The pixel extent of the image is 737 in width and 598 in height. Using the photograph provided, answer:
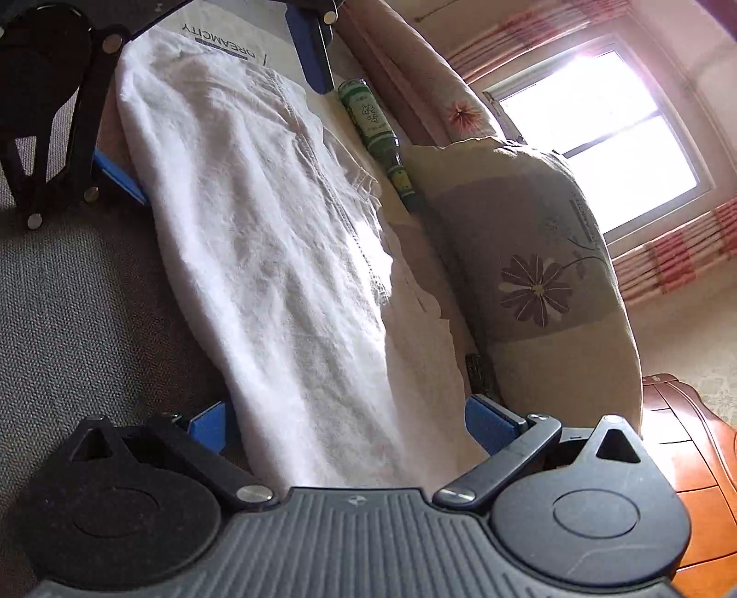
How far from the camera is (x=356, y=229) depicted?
11.47 inches

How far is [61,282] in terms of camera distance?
9.8cm

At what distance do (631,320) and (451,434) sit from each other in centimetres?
238.7

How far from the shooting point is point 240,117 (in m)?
0.223

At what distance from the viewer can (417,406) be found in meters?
0.258

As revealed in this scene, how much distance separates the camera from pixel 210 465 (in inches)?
2.52

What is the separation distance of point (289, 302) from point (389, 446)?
107mm

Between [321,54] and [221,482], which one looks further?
[321,54]

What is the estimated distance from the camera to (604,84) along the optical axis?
164.8cm

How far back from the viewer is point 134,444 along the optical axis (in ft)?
0.249

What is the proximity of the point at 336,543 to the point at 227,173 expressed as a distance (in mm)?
212

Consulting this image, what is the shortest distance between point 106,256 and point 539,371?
475mm

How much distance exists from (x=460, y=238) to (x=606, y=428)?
0.435 meters

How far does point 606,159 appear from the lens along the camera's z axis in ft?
5.991

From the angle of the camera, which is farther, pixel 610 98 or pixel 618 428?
pixel 610 98

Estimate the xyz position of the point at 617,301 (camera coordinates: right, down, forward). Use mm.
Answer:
(429, -23, 443)

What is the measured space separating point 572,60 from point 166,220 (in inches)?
118.99

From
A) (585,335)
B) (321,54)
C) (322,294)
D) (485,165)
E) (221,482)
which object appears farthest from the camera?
(485,165)

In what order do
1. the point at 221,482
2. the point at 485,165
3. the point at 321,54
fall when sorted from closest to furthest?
the point at 221,482
the point at 321,54
the point at 485,165

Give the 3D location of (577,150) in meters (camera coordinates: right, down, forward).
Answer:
(1.617, -1.213, 1.909)

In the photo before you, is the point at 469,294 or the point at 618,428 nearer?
the point at 618,428

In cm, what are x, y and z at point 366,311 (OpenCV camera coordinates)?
(0.8, -0.3, 25.5)

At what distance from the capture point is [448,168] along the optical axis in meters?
0.477
